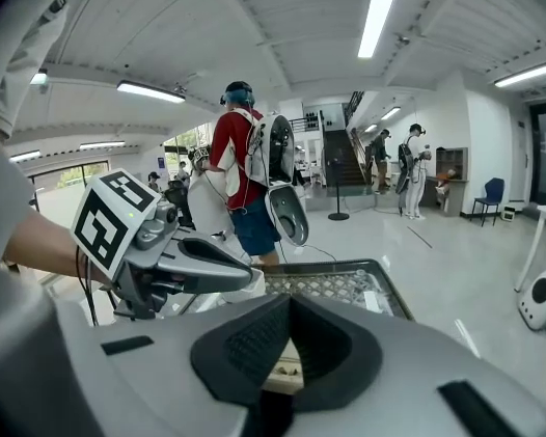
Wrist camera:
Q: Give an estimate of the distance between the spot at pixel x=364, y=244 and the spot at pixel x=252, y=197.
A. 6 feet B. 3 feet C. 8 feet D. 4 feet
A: A
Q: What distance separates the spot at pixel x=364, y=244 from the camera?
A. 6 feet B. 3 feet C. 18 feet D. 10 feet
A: A
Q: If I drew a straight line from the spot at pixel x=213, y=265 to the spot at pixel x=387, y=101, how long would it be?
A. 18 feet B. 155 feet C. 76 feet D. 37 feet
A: A
